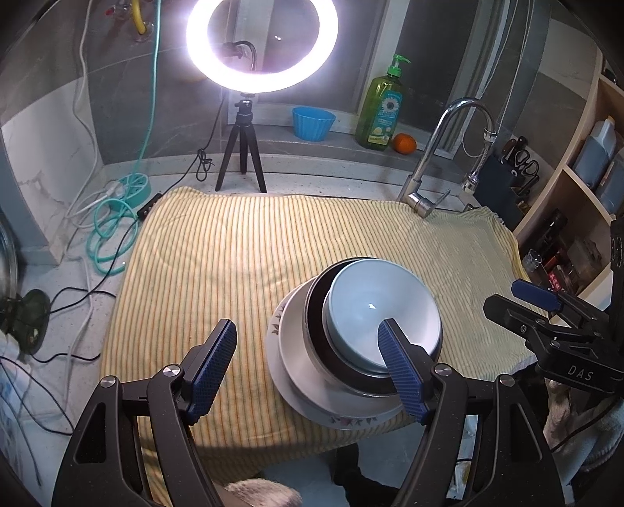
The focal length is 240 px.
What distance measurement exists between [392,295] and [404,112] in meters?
0.73

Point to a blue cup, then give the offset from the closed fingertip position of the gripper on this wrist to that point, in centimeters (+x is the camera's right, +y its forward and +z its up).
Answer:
[313,123], offset (1.3, 37.9, 35.9)

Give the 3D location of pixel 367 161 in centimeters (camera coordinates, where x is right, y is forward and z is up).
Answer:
(16.5, 60.5, 26.6)

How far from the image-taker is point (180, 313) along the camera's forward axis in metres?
0.28

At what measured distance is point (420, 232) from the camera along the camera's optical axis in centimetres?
47.8

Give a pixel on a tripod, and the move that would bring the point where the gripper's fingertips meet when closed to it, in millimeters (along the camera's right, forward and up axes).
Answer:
(244, 156), offset (-147, 378, 272)

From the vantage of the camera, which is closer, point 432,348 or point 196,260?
point 432,348

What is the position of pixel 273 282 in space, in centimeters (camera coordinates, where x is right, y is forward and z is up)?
(-4.8, 33.9, -3.4)

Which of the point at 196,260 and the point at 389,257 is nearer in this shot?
the point at 196,260

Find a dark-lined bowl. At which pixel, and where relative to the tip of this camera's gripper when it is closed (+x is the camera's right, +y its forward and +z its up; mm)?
[318, 312], offset (9, 74, -12)

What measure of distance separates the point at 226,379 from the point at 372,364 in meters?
0.17

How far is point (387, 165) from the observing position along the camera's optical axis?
620 millimetres

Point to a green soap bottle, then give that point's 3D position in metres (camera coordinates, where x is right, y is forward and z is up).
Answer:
[384,113], at (0.196, 0.509, 0.371)

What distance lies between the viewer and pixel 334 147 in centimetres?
56.6

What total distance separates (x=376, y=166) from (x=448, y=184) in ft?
0.98

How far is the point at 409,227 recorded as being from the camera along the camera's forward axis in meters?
0.48

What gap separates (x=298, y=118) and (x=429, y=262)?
44.2 cm

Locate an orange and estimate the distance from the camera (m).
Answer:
[405,143], 0.600 m

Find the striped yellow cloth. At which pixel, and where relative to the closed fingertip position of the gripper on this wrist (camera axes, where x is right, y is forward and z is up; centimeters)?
[234, 254], offset (-11.2, 22.4, 4.2)

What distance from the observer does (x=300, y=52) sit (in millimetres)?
313

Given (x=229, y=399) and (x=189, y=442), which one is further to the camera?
(x=229, y=399)

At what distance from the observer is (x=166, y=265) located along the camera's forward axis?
0.32 meters

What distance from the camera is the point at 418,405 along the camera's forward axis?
6.6 centimetres
